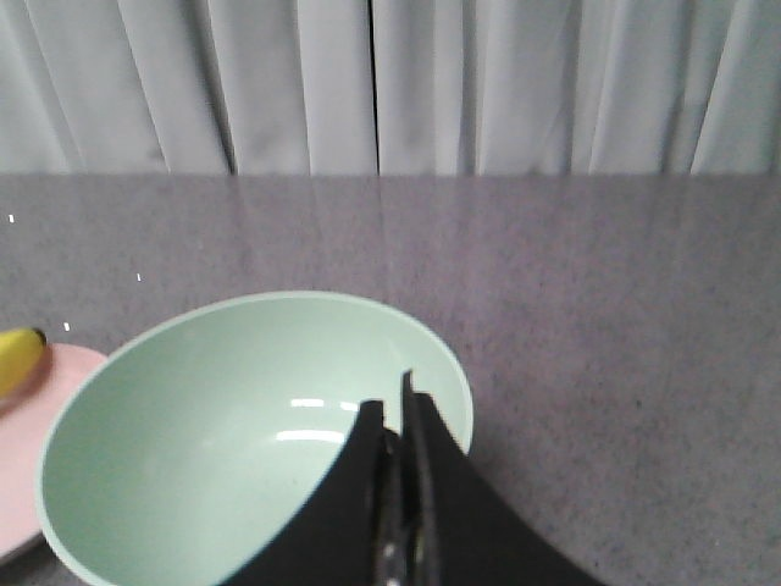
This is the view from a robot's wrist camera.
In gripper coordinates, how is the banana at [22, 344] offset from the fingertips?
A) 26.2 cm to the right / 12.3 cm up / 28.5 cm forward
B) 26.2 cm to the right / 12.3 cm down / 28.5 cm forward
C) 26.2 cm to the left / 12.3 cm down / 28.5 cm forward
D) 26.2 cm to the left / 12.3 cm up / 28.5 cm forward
C

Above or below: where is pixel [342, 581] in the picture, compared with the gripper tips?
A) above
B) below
B

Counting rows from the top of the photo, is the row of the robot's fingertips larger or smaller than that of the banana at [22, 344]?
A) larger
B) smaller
A

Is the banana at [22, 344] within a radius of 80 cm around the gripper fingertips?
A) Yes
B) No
A

